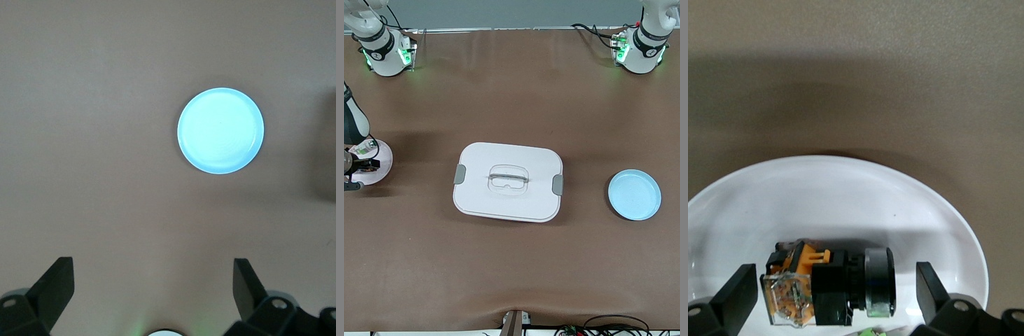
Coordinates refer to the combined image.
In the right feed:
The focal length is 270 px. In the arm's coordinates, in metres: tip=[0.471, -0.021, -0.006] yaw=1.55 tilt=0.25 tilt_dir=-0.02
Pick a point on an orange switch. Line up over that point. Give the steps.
Orange switch: pixel (828, 284)
Going straight down, the gripper lands at: (836, 267)
Gap right in the picture: about -0.002 m
Gap up in the picture: about 0.014 m (as if seen from straight overhead; perspective puts the point's pixel below the landing spot)
Picture right, in the arm's axes = (cos(yaw), sin(yaw)) = (cos(1.55), sin(1.55)) = (0.021, 1.000)
Picture up, in the arm's axes = (-sin(yaw), cos(yaw)) = (-1.000, 0.021)
Move = gap right * picture right + gap up * picture up = -0.002 * (0.021, 1.000) + 0.014 * (-1.000, 0.021) = (-0.014, -0.002) m
New position = tip + move = (0.471, -0.021) + (-0.014, -0.002) = (0.457, -0.023) m
Distance to move = sqrt((-0.014)^2 + (-0.002)^2) = 0.014 m
Lined up before moving (within 0.02 m)? 0.014 < 0.02, so yes
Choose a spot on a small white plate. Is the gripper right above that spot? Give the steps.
Small white plate: pixel (818, 182)
Going straight down, the gripper lands at: (836, 267)
Gap right in the picture: about -0.007 m
Gap up in the picture: about 0.058 m
Picture right, in the arm's axes = (cos(yaw), sin(yaw)) = (cos(1.55), sin(1.55)) = (0.021, 1.000)
Picture up, in the arm's axes = (-sin(yaw), cos(yaw)) = (-1.000, 0.021)
Move = gap right * picture right + gap up * picture up = -0.007 * (0.021, 1.000) + 0.058 * (-1.000, 0.021) = (-0.058, -0.006) m
New position = tip + move = (0.471, -0.021) + (-0.058, -0.006) = (0.413, -0.027) m
Distance to move = sqrt((-0.058)^2 + (-0.006)^2) = 0.058 m
Lined up (within 0.02 m)? 0.058 >= 0.02, so no
